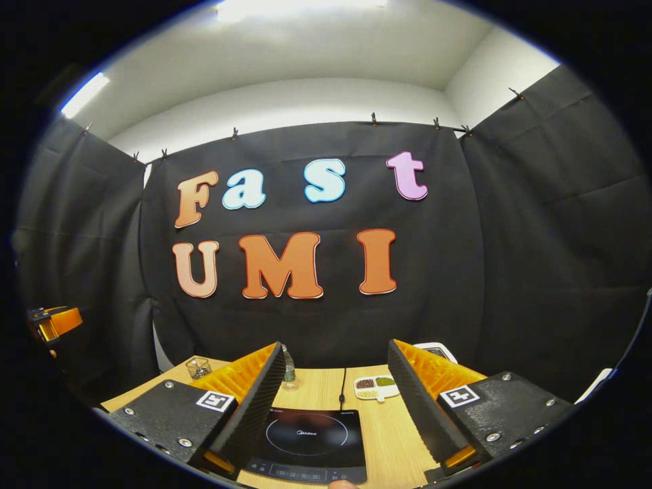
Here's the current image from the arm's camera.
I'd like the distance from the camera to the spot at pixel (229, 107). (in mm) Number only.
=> 1140
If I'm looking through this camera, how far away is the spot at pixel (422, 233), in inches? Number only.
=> 33.1
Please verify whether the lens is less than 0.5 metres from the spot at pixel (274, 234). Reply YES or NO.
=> NO
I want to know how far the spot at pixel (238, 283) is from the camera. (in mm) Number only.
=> 866
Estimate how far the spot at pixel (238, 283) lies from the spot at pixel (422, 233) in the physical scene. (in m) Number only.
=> 0.819
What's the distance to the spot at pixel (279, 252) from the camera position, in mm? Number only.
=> 864
